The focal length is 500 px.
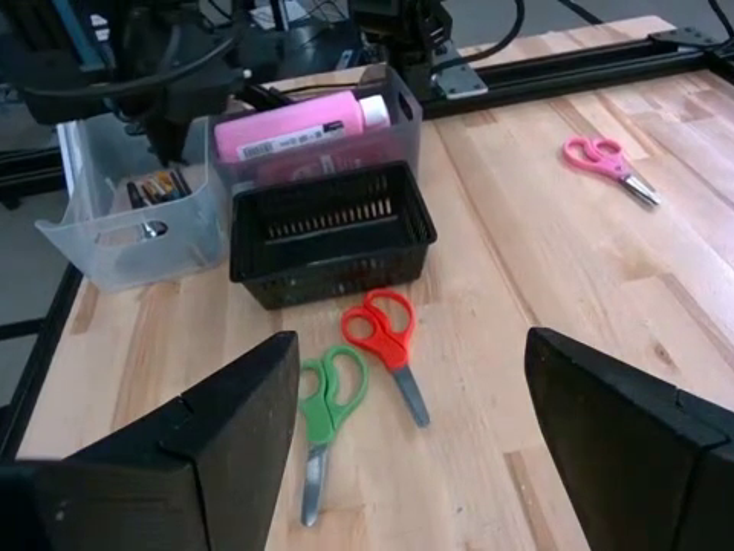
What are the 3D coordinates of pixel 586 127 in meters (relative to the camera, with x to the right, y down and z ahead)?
(0.239, -0.161, 0.534)

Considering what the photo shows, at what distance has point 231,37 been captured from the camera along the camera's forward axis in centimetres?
35.7

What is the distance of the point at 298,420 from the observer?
334 mm

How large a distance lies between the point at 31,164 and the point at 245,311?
393mm

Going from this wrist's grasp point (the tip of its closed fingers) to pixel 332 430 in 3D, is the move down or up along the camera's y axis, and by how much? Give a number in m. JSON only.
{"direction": "down", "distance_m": 0.082}

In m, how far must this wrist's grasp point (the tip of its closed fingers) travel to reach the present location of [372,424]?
0.230

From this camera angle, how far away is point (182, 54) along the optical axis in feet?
1.097

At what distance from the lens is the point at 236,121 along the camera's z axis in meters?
0.469

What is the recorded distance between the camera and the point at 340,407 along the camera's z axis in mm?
333

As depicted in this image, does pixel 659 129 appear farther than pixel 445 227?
Yes

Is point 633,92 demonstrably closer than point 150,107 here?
No

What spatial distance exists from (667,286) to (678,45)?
40.5 cm

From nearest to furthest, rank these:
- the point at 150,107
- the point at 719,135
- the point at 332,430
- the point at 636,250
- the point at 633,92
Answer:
the point at 332,430 → the point at 150,107 → the point at 636,250 → the point at 719,135 → the point at 633,92

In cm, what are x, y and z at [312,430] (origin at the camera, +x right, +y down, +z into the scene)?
(-3.5, 10.0, 32.2)

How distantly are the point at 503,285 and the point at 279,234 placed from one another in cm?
20.7

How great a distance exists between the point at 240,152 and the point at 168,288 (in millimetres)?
138

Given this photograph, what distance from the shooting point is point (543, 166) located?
0.497m

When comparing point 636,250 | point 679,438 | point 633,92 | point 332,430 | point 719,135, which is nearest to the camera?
point 679,438

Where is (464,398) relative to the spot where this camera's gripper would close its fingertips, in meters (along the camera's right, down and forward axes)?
(0.052, 0.064, 0.220)

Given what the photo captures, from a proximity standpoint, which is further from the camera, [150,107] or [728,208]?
[728,208]

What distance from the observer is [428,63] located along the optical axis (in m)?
0.548

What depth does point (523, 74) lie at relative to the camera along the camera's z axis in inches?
24.12

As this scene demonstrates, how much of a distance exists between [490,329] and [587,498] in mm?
288

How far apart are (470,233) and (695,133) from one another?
10.87 inches

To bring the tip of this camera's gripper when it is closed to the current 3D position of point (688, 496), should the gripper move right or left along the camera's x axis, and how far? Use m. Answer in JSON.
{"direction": "right", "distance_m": 0.026}

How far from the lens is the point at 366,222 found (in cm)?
46.5

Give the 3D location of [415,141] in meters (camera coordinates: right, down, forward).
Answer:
(0.045, -0.124, 0.459)
